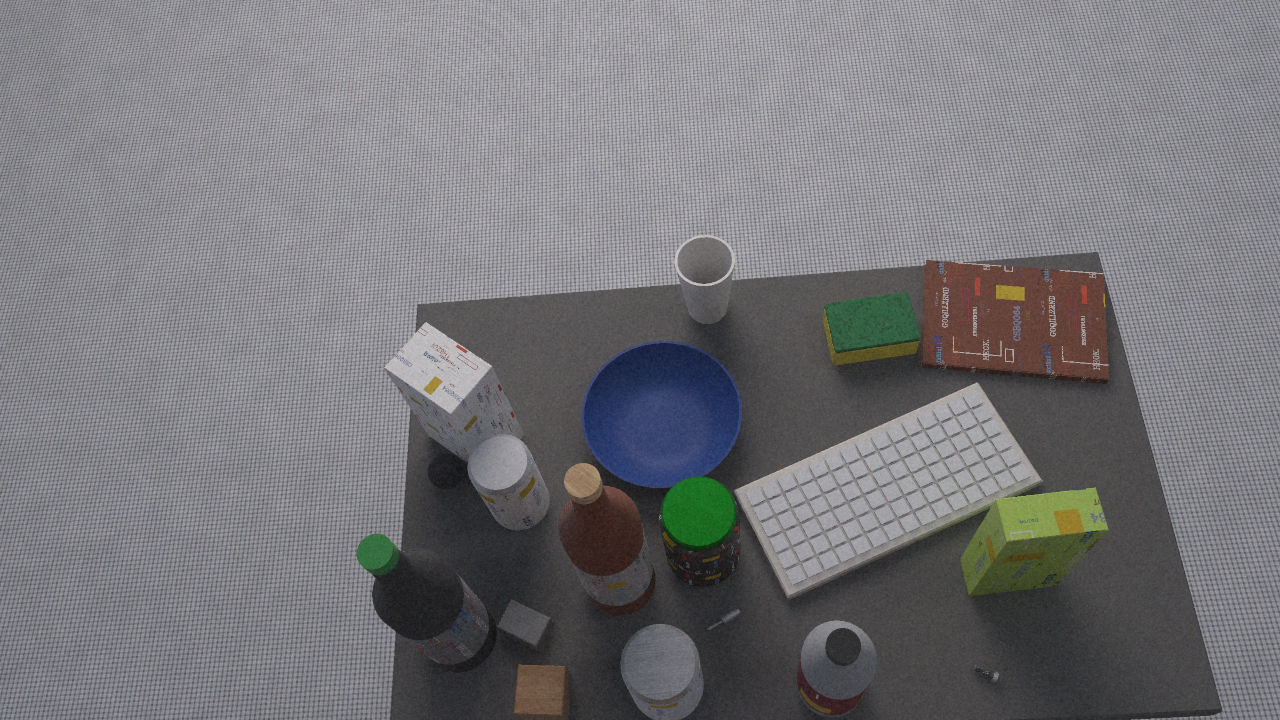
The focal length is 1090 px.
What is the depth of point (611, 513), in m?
0.948
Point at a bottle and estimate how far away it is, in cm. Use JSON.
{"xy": [428, 604], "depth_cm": 95.2}
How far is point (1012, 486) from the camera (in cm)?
115.3
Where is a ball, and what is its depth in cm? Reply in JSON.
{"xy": [445, 471], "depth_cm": 119.2}
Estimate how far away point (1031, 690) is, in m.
1.072
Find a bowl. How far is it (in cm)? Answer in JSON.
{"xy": [661, 413], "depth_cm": 123.8}
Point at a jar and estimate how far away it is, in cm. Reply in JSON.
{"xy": [700, 531], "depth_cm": 103.7}
